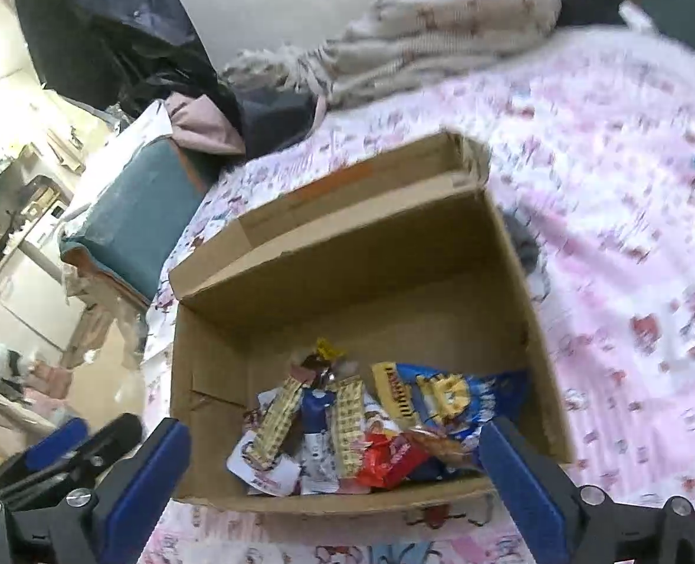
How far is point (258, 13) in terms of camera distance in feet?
3.994

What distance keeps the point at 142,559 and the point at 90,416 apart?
1580 millimetres

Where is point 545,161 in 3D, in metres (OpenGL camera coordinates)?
(0.258, 0.164, -0.408)

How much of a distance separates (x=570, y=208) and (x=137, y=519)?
1.403ft

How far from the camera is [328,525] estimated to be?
0.253 metres

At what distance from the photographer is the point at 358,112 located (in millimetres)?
852

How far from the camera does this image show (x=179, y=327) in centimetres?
30.1

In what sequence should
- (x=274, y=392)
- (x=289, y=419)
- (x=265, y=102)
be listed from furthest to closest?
1. (x=265, y=102)
2. (x=274, y=392)
3. (x=289, y=419)

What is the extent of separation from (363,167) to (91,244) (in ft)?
1.521

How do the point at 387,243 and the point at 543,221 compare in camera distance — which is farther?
the point at 543,221

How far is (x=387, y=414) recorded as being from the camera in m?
0.266

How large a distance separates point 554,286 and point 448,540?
0.766 feet

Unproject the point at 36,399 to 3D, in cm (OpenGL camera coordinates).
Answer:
(-183.4, -63.5, -147.0)

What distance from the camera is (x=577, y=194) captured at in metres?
0.347

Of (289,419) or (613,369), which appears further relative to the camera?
(289,419)

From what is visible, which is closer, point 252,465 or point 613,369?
point 613,369

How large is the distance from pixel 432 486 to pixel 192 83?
45.68 inches

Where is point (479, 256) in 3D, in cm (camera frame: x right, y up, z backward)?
(11.1, 2.3, -29.4)

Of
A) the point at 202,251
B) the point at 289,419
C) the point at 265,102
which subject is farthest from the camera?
the point at 265,102

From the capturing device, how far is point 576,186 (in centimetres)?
35.6

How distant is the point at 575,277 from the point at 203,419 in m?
0.362

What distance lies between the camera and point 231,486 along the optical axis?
28.5 cm

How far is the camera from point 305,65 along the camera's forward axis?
109.2 centimetres
